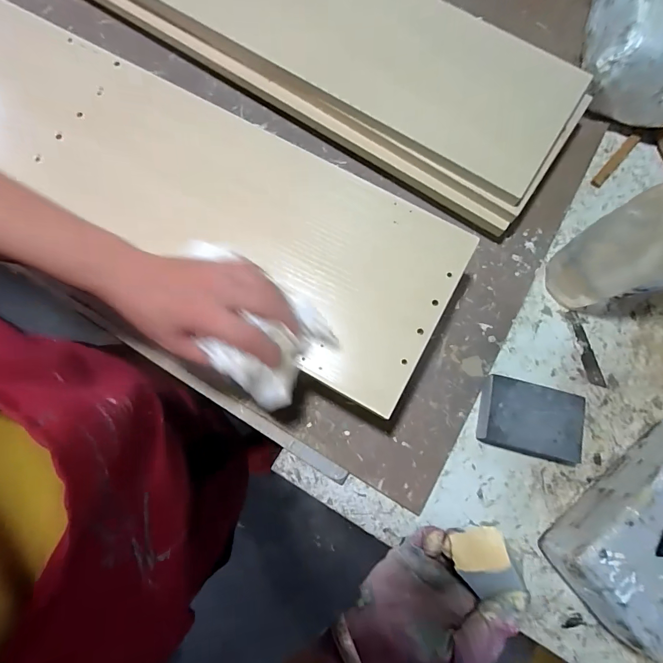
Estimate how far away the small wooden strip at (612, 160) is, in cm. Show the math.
Edges: (638, 134), (593, 186)
Real size ≈ 9.3 cm
Size in pixels = √((638 - 593)² + (186 - 134)²) = 69 px
Focal length ≈ 380 px
Depth = focal length × real size / size in pixels = 380 × 9.3 / 69 = 51.2 cm
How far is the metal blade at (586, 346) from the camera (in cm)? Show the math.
Edges: (568, 311), (599, 386)
Real size ≈ 9.5 cm
Size in pixels = √((599 - 568)² + (386 - 311)²) = 81 px
Depth = focal length × real size / size in pixels = 380 × 9.5 / 81 = 44.6 cm
